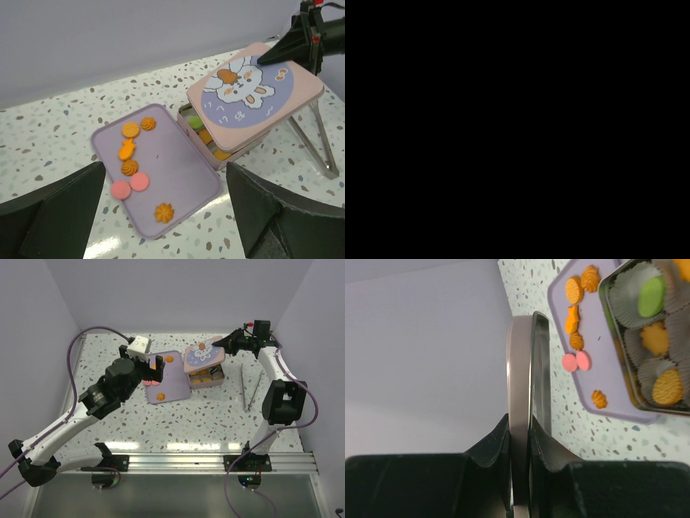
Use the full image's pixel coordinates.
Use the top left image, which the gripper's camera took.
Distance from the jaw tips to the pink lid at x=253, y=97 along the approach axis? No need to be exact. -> 0.20 metres
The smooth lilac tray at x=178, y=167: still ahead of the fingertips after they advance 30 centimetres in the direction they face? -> no
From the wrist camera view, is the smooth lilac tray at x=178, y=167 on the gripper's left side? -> no
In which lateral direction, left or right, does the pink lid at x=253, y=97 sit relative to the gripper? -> right
